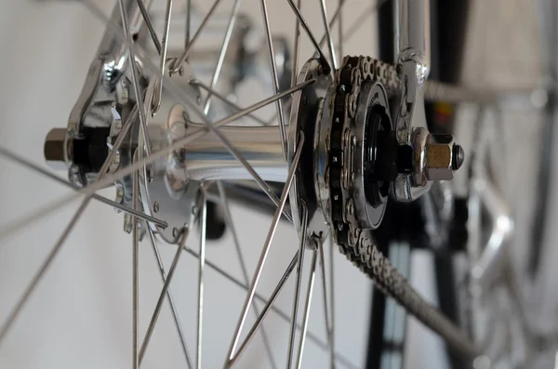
The width across the bolt seen at (442, 157) works out to 1.7 centimetres.
